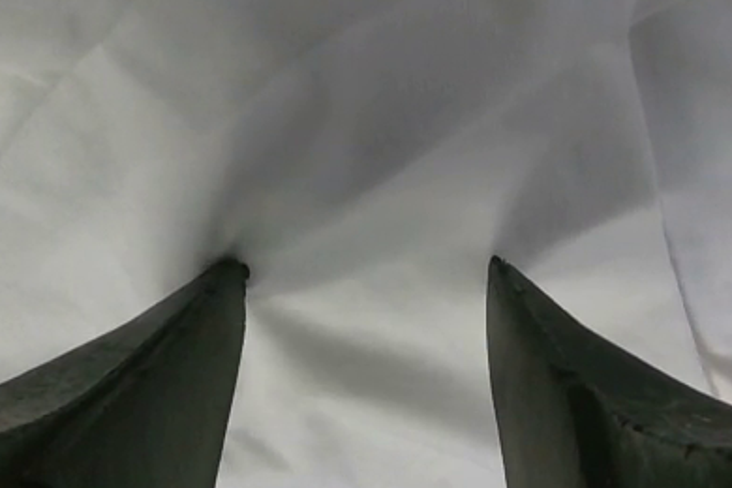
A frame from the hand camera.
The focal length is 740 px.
depth of the cloth located at (x=359, y=15)
(1) 6 centimetres (2) 12 centimetres (3) 3 centimetres (4) 1 centimetre
Answer:
(2) 12 centimetres
